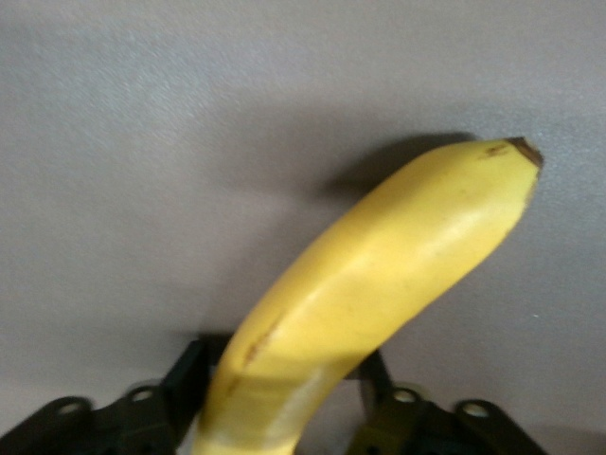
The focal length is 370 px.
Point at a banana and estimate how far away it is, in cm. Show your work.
Pixel: (430, 223)
Edge pixels: (309, 246), (394, 331)
Span in the image = sqrt((394 - 309)^2 + (331 - 246)^2) = 120 px
Real span: about 3.7 cm
Depth = focal length * real span / span in the image = 370 * 3.7 / 120 = 11.4 cm
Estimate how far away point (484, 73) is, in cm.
12.3
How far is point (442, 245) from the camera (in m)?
0.103
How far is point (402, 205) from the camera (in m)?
0.109
